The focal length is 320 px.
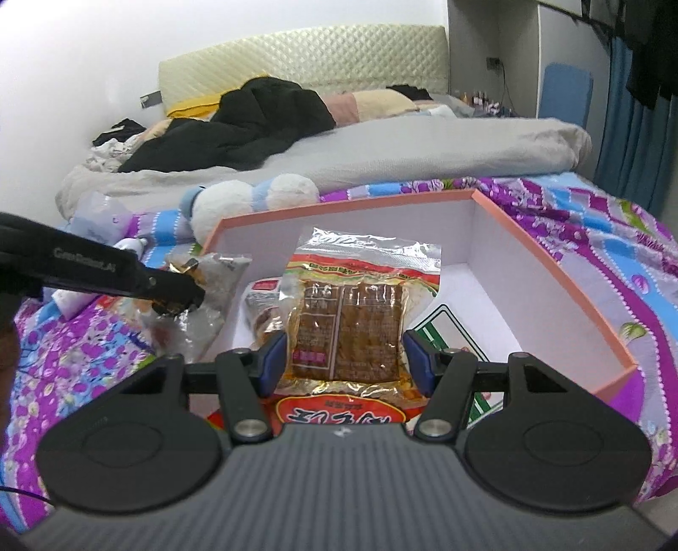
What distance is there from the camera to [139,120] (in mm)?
1674

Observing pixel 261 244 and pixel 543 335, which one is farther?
pixel 261 244

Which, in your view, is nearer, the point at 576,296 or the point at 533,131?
the point at 576,296

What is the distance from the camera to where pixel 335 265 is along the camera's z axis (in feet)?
0.57

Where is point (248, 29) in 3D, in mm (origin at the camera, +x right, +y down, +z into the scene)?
(-593, -1438, 1479)

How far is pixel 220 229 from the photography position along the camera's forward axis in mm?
371

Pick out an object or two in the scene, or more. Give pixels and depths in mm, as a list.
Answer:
- pink box (551, 263): 247 mm

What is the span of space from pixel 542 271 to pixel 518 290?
5.3 centimetres

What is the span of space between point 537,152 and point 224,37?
73.06 inches

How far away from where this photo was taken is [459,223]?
0.41 m

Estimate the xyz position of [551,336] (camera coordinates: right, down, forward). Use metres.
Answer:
(0.199, 0.071, 0.250)

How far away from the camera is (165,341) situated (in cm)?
18.3

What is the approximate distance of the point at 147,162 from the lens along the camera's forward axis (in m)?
0.72

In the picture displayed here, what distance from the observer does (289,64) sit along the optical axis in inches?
62.28

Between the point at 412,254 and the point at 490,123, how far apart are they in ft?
2.91

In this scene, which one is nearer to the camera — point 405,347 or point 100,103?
point 405,347

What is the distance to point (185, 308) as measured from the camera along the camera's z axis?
0.19 metres

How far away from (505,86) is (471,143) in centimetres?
151.2
